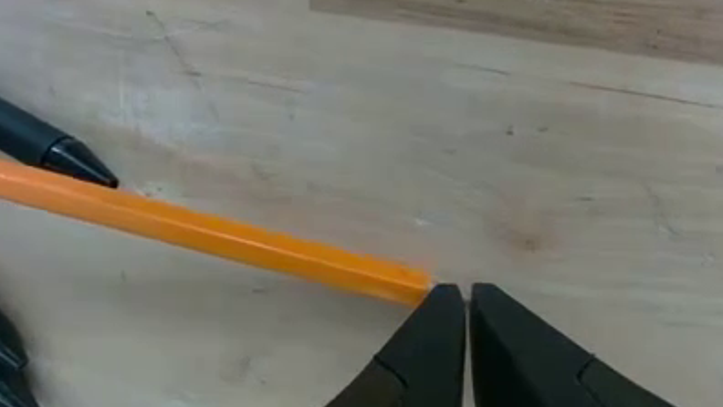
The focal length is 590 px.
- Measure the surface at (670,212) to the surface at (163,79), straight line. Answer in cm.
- 10 cm.
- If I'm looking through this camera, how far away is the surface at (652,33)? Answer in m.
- 0.09 m.
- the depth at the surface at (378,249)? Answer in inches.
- 4 in.
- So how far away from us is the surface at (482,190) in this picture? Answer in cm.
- 10 cm.
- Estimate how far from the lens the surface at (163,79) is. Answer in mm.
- 123 mm.
